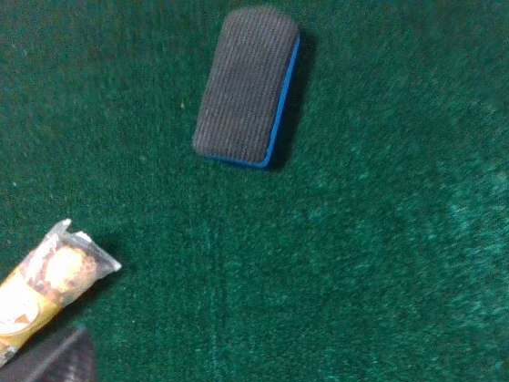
- Vertical direction from the gripper's centerline to the eraser at x=258, y=46 in wrist view: Up.
- required lateral move for the eraser at x=258, y=46: Left.
- fingertip approach offset of the eraser at x=258, y=46: 0.316 m.
